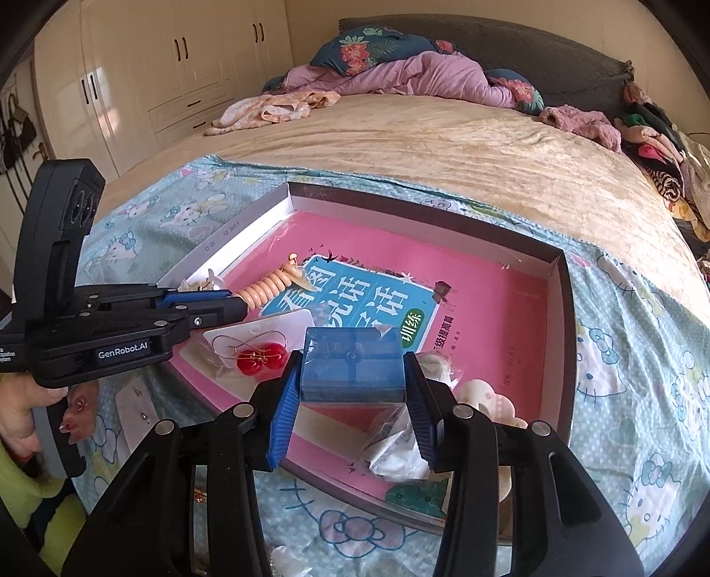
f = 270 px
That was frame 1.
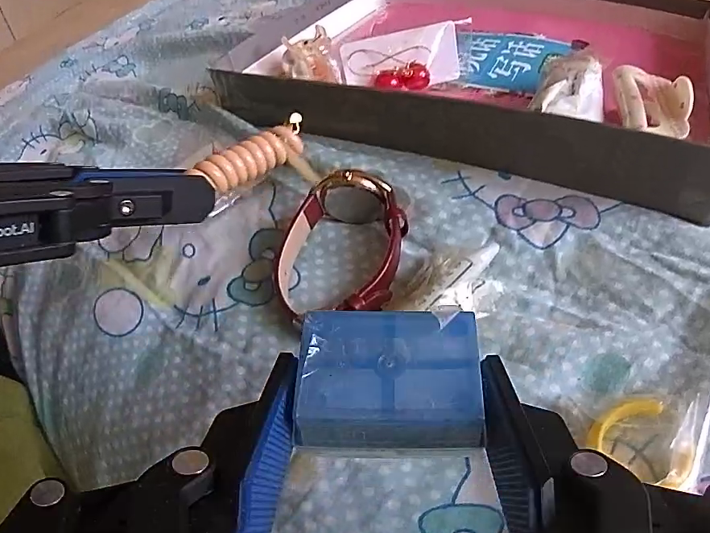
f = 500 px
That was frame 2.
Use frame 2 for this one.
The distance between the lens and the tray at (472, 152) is 234 millimeters.
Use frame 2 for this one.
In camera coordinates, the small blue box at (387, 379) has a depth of 106 millimeters.
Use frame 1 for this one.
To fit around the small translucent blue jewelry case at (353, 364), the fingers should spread 41 millimeters.
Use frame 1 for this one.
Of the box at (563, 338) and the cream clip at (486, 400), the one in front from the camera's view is the cream clip.
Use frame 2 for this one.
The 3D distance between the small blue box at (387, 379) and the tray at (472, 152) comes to 154 millimeters.
